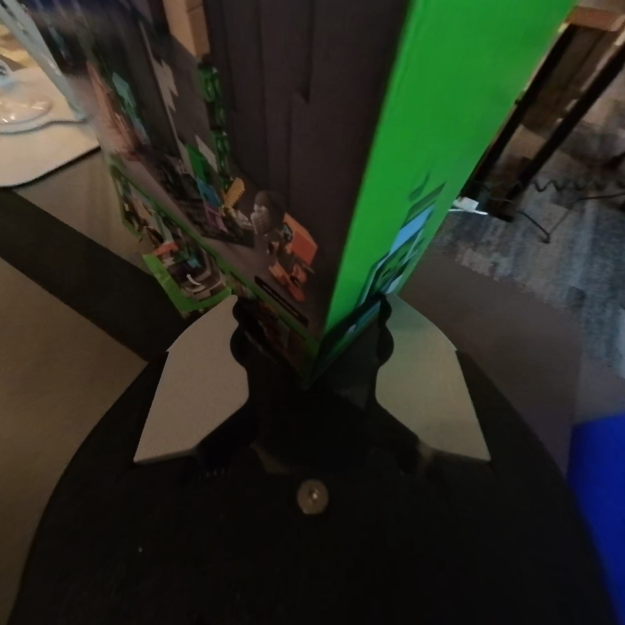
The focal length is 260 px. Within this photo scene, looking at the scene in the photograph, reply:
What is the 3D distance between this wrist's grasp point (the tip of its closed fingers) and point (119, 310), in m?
0.136

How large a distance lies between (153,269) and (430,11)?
0.551ft

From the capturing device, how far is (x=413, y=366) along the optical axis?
0.083 metres

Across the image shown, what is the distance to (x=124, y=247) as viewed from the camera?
206 mm

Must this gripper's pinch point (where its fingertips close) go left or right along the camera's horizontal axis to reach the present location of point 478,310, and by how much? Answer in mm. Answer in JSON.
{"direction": "right", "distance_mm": 119}

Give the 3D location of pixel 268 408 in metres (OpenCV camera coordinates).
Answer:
(-0.025, 0.055, 0.151)

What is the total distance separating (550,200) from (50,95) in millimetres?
1863

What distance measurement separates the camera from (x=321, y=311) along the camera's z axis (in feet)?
0.292

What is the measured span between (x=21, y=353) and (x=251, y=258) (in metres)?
0.174

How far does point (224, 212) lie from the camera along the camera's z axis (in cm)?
9.5

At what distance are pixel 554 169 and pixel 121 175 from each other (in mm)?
2090

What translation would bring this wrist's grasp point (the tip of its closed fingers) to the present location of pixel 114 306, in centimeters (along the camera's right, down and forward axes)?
(-13.7, 0.5, 3.6)

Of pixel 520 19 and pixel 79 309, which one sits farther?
pixel 79 309

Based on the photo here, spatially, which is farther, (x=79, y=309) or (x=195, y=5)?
(x=79, y=309)

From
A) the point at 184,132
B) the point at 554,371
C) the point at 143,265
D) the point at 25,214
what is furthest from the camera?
the point at 25,214

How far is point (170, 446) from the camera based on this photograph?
0.062 m

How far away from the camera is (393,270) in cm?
11.3

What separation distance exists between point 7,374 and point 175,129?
0.595ft

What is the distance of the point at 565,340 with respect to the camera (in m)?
0.179

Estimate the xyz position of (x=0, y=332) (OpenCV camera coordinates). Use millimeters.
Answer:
(-201, 13, 169)

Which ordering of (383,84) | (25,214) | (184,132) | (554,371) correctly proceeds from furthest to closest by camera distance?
1. (25,214)
2. (554,371)
3. (184,132)
4. (383,84)

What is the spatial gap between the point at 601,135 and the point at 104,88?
2672 millimetres

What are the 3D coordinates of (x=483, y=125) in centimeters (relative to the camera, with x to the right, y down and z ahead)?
(5.0, -5.4, 7.6)

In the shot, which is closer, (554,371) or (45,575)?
(45,575)

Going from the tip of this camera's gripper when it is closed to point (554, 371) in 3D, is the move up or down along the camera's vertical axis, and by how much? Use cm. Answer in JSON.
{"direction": "down", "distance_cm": 4.6}

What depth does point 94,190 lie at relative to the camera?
0.780 ft

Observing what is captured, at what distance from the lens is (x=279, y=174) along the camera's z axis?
6.3 centimetres
